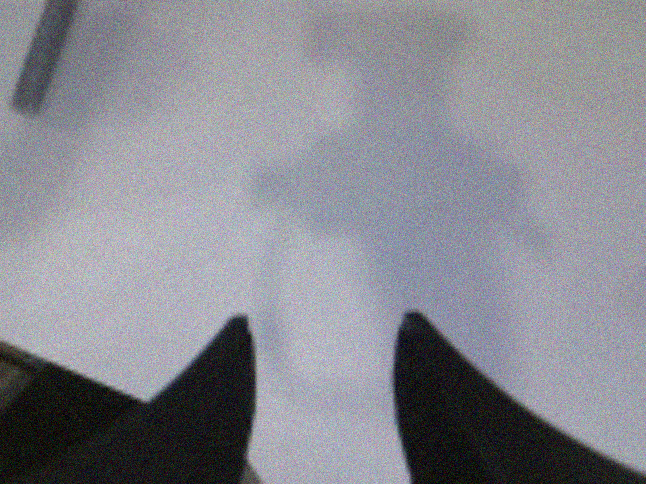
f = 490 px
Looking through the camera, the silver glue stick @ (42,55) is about 32.5cm away.
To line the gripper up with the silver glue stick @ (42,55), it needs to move 17.6cm to the left.
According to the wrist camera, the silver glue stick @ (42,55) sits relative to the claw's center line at 3.7cm up.
